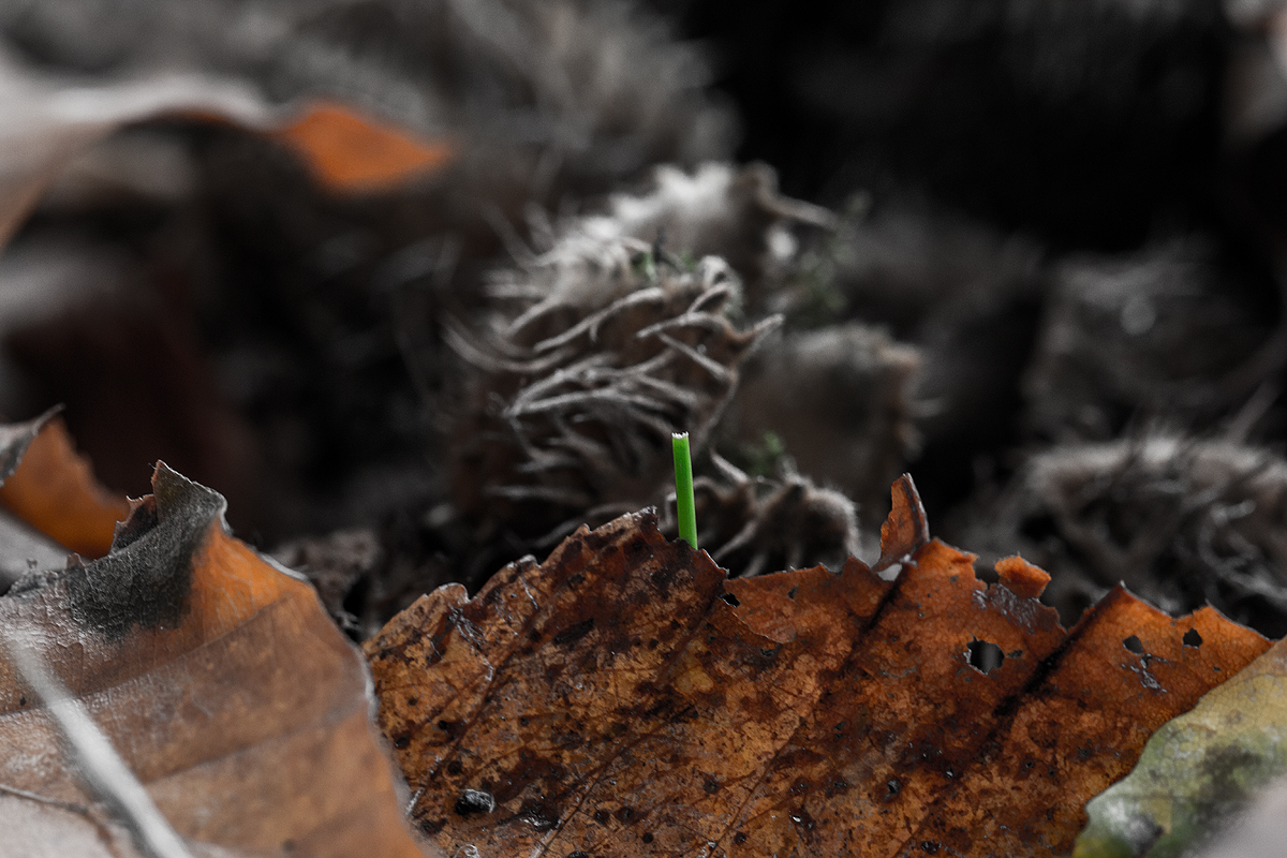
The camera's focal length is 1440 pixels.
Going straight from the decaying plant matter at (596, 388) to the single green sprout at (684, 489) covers 1.1 inches.
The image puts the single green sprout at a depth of 5.3 inches.
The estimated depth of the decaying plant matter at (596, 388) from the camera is 6.3 inches.
